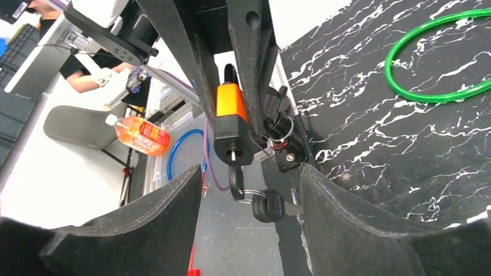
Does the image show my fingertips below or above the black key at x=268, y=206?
Above.
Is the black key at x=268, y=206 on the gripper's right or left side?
Right.
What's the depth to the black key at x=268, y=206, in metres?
0.186 metres.
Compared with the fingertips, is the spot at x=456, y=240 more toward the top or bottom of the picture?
Bottom.
